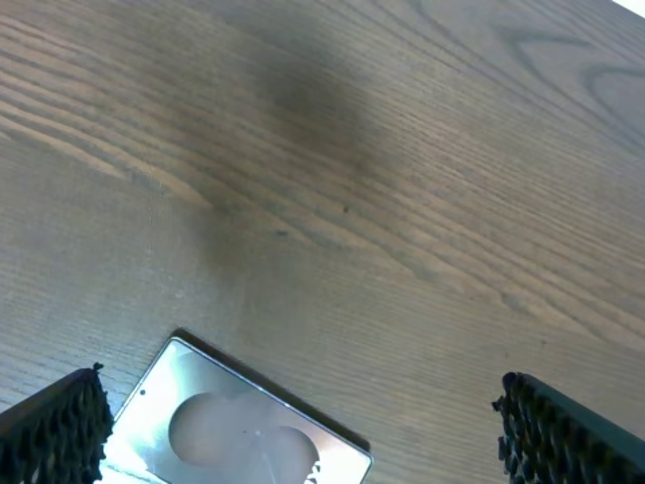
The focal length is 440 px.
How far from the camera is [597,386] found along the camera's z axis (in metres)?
0.376

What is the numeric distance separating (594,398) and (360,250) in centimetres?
24.3

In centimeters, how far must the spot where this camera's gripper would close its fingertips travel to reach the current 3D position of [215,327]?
21.3

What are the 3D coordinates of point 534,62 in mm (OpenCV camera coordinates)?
(201, -171, 416)

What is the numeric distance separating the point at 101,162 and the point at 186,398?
16.7cm

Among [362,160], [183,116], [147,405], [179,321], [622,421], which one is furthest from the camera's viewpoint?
[622,421]

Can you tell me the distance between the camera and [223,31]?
1.091 feet

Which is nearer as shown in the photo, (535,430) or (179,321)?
(535,430)

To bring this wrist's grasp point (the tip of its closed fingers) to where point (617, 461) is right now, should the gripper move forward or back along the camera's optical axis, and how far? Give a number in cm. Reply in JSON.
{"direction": "back", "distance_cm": 3.4}

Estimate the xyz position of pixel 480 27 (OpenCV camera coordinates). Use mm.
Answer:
(146, -199, 405)

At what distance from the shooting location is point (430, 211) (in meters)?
0.358

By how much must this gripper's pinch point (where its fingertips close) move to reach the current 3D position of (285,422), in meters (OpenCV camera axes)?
(-0.022, 0.086, 0.195)

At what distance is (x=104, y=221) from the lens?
0.286m

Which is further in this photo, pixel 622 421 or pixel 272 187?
pixel 622 421

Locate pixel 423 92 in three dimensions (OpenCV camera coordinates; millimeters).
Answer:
(87, -128, 375)

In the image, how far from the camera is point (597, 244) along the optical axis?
0.402 m

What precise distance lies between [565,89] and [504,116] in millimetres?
82

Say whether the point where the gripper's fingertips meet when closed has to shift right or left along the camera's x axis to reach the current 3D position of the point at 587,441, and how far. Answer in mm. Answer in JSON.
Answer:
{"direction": "right", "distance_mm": 44}

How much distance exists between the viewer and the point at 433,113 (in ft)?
1.228

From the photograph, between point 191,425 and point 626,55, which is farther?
point 626,55

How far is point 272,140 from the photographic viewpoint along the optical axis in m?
0.329

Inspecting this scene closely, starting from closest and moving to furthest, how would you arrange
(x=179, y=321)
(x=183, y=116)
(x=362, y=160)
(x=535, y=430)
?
(x=535, y=430) < (x=179, y=321) < (x=183, y=116) < (x=362, y=160)

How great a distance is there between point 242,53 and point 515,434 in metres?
0.322

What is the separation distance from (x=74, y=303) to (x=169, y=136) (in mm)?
129

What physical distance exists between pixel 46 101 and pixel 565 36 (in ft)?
1.519

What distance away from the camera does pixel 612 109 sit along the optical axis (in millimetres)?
435

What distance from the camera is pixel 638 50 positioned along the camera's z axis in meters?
0.460
